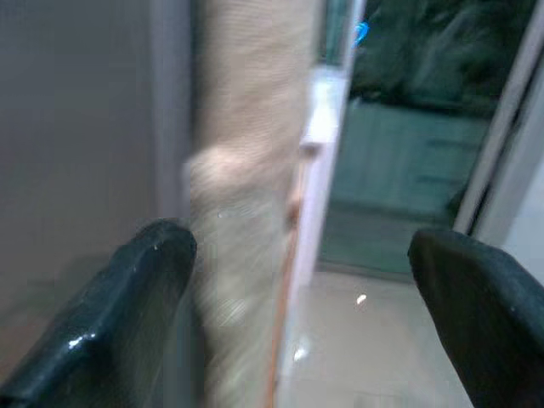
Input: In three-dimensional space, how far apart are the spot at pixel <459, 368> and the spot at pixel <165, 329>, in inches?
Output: 2.6
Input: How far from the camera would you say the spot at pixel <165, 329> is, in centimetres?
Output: 8.2
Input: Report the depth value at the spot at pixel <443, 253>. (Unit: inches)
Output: 3.3
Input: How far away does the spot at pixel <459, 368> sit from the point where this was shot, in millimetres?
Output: 75
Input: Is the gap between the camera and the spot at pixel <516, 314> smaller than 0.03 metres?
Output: No.
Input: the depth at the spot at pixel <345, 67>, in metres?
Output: 1.039
